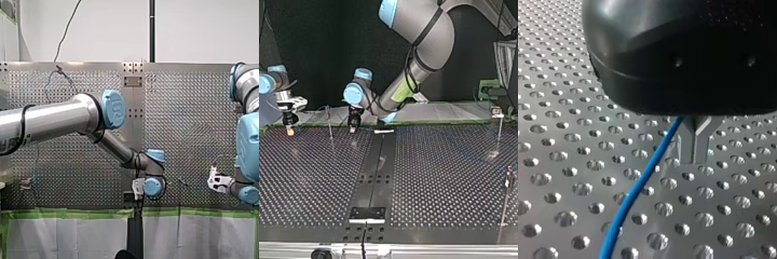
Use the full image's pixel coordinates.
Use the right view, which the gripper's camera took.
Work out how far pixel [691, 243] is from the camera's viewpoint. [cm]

Roughly 14.0 centimeters

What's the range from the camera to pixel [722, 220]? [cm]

Roughly 15.5 centimeters

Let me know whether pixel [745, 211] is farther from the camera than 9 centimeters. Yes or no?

Yes

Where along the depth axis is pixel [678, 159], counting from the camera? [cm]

Roughly 19.3 centimeters

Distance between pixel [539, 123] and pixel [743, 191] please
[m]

Roughly 0.125 meters

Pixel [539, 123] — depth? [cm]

Roughly 20.1 centimeters

